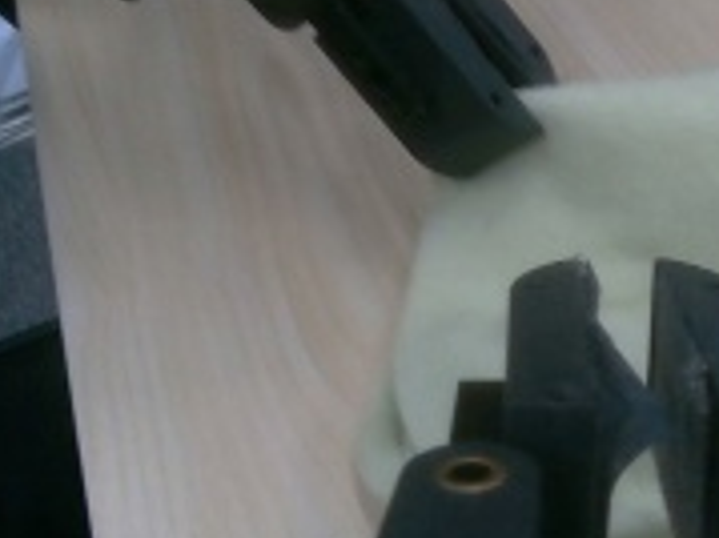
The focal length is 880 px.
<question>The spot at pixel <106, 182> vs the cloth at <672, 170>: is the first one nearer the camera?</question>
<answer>Nope.</answer>
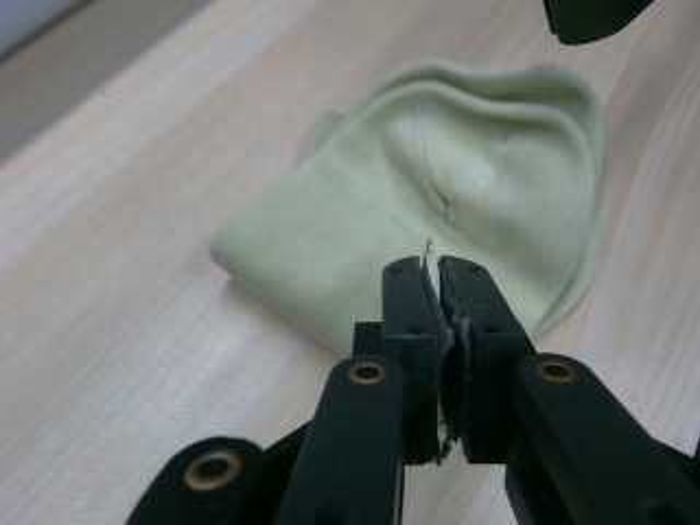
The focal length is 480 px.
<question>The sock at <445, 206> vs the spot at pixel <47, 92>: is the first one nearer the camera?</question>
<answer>Yep.</answer>
